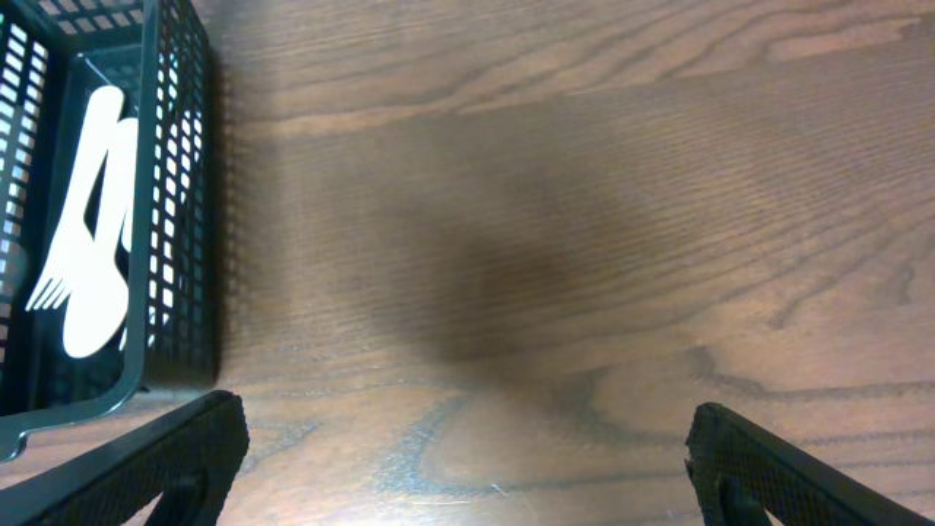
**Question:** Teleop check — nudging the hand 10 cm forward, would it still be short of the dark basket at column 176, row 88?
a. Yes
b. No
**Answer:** a

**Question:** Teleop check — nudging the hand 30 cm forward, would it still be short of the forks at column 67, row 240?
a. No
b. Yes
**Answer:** a

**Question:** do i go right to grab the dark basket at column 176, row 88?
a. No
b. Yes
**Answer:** a

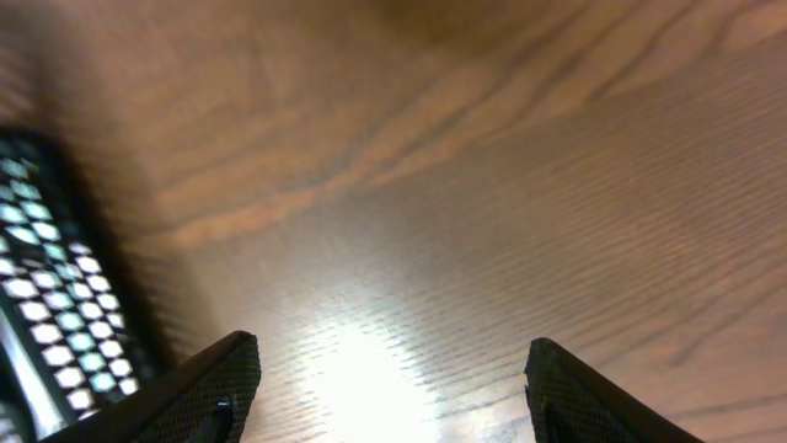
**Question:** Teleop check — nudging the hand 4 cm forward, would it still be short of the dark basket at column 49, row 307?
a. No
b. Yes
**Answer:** b

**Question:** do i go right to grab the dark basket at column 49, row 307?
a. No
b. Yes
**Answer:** a

